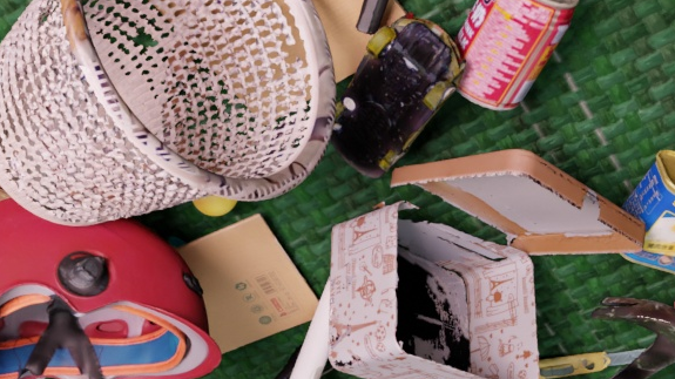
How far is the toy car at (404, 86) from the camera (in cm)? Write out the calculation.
Edge pixels: (441, 28), (339, 154)
Actual size ≈ 12.4 cm
Size in the image = √((441 - 339)² + (154 - 28)²) = 162 px
Focal length ≈ 1080 px
Distance from the camera = focal length · actual size / size in the image = 1080 · 12.4 / 162 = 82.7 cm
